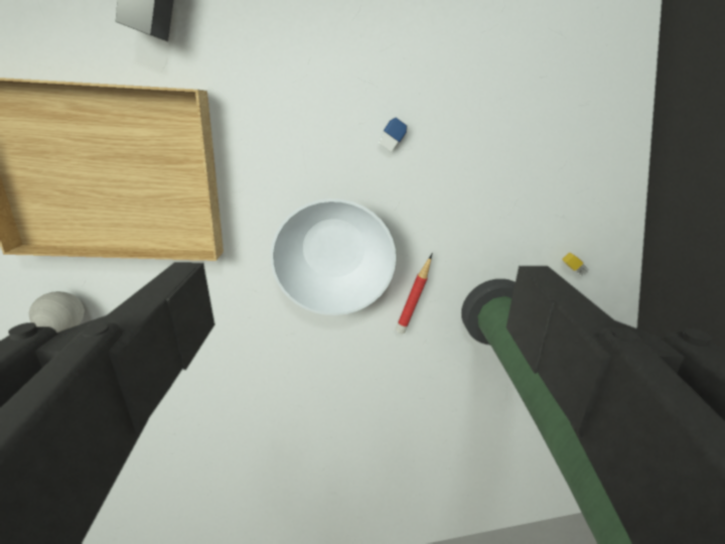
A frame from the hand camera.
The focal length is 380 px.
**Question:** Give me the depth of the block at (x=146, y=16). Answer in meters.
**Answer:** about 0.320 m

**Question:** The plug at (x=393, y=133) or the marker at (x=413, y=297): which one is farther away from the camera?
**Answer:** the marker

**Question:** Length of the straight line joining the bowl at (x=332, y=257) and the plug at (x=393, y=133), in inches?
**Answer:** about 6.1 in

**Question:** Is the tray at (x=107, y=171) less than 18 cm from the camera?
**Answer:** no

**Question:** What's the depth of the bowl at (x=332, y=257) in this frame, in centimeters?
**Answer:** about 45.1 cm

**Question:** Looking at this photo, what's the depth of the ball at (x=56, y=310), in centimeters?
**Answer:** about 41.9 cm

